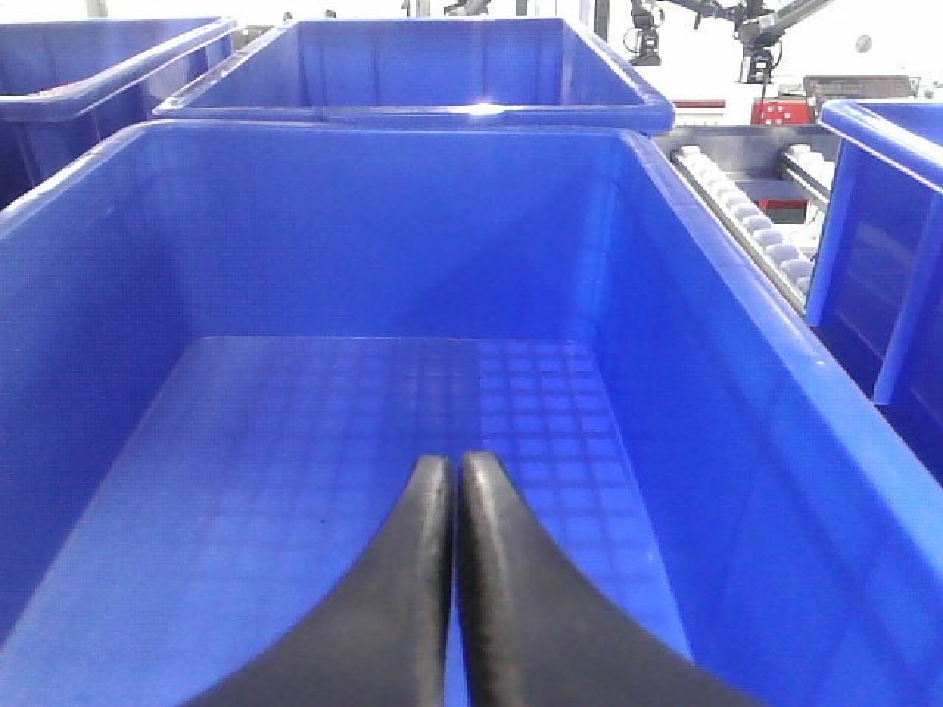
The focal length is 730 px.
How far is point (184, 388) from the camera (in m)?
0.485
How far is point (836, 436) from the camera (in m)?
0.203
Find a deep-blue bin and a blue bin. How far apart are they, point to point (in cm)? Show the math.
Deep-blue bin: pixel (64, 59), depth ≈ 88.1 cm
Blue bin: pixel (391, 72), depth ≈ 90.9 cm
Gap in the image plane ≈ 39.1 cm
Depth gap = 90.9 - 88.1 = 2.8 cm
Straight-line distance = √(gap in the image plane² + depth gap²) = √(39.1² + 2.8²) = 39.2 cm
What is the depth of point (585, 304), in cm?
51.8
